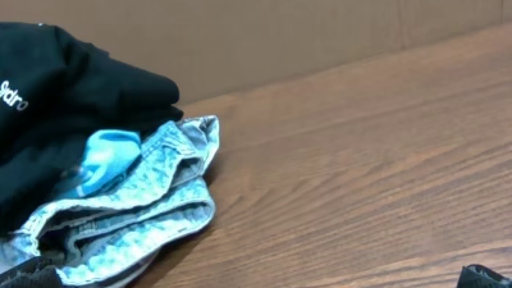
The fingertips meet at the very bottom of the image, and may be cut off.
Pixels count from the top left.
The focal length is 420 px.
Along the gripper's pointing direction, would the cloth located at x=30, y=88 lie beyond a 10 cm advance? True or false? True
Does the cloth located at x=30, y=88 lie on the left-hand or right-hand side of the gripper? Left
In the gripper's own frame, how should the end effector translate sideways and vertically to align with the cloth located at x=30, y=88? Left by 17.2 cm; down by 3.4 cm
